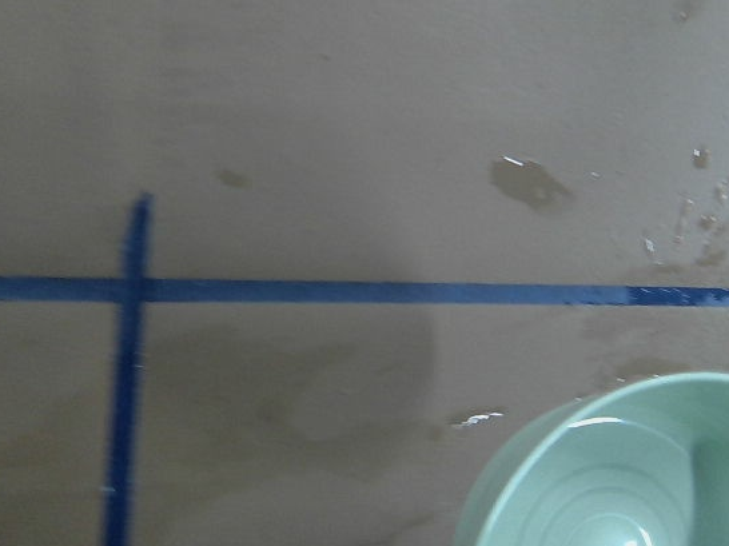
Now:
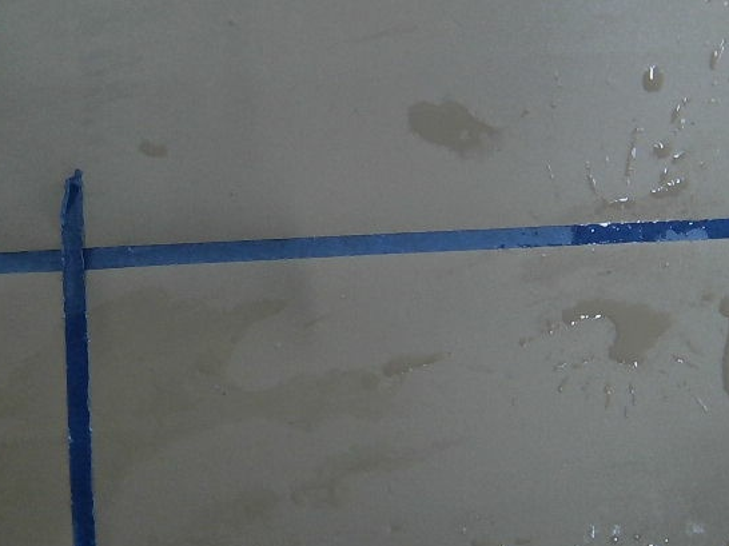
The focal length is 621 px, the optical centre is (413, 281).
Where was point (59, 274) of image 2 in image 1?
[115, 305]
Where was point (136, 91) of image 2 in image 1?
[216, 113]
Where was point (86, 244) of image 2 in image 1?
[149, 275]
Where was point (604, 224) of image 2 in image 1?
[656, 287]
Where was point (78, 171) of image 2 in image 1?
[147, 194]
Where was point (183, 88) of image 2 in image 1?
[266, 116]
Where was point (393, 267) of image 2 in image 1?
[465, 318]
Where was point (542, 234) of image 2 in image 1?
[602, 293]
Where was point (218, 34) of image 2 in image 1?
[306, 64]
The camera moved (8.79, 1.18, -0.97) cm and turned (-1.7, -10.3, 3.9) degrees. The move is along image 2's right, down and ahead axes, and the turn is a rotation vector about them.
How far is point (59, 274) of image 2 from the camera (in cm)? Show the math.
Match in image 1: (115, 305)
Lens distortion: small
With the camera's turn undone = (115, 305) rotated by (1.7, 10.3, -3.9) degrees = (244, 301)
Parallax in x = 244 - 59 = 185 px
Pixels from centre = 244 - 413 = -169 px
Depth = (focal length × move right - pixels from centre × move ahead) / parallax = (621 × 8.79 - (-169) × (-0.97)) / 185 = (5458.59 - 163.93) / 185 = 5294.66 / 185 = 28.6 cm
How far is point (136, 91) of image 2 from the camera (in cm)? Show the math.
Match in image 1: (216, 113)
Lens distortion: small
With the camera's turn undone = (216, 113) rotated by (1.7, 10.3, -3.9) degrees = (321, 110)
Parallax in x = 321 - 136 = 185 px
Pixels from centre = 321 - 413 = -92 px
Depth = (focal length × move right - pixels from centre × move ahead) / parallax = (621 × 8.79 - (-92) × (-0.97)) / 185 = (5458.59 - 89.24) / 185 = 5369.35 / 185 = 29.0 cm
